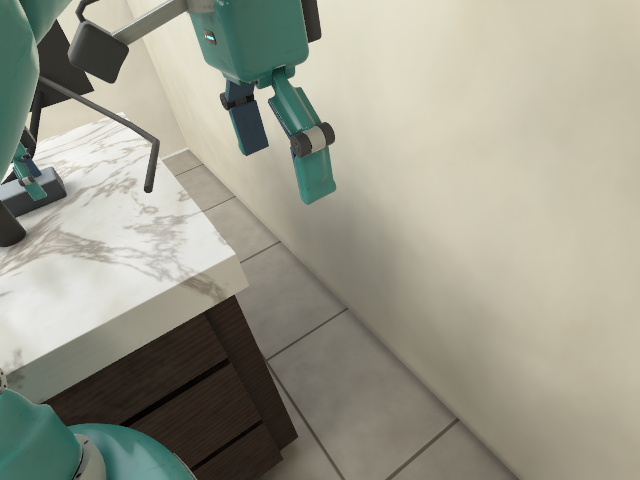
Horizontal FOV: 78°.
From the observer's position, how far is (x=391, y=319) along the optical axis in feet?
4.437

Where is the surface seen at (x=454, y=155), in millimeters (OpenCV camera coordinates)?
(251, -157, 742)

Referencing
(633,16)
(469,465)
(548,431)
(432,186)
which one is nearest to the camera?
(633,16)

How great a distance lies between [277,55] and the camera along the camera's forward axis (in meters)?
0.243

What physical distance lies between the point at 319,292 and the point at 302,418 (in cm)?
57.0

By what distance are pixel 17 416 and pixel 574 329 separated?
2.673ft

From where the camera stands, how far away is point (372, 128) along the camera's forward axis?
922 mm

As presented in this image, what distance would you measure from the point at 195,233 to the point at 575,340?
2.312 ft

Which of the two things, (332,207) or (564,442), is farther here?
(332,207)

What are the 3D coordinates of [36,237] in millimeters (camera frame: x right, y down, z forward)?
(-572, -5, 803)

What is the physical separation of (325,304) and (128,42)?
155.6cm

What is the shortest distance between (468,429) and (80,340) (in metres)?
1.142

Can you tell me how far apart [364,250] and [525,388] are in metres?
0.580

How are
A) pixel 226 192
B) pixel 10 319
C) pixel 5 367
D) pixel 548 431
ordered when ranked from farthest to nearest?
pixel 226 192 → pixel 548 431 → pixel 10 319 → pixel 5 367

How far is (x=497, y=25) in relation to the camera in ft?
1.820

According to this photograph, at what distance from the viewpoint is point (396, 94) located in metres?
0.798

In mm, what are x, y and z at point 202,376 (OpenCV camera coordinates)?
(-249, 289, 844)

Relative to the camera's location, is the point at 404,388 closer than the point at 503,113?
No

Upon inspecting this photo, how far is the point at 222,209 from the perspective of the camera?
2432 millimetres

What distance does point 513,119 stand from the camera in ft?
1.977

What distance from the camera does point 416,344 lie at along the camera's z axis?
1277 millimetres

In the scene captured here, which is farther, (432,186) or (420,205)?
(420,205)

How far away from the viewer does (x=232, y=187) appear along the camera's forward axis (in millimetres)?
2483
